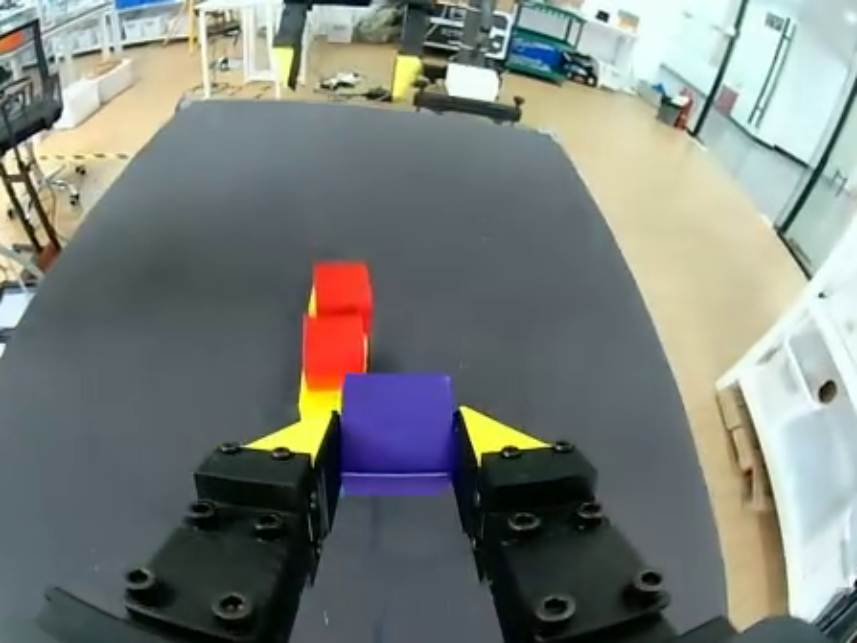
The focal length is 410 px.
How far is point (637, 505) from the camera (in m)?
0.249
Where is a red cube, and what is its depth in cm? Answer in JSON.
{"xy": [336, 346], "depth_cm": 19.1}
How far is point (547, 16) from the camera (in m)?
3.457
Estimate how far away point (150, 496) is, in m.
0.208
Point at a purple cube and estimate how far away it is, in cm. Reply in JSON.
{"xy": [395, 419], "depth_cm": 11.0}
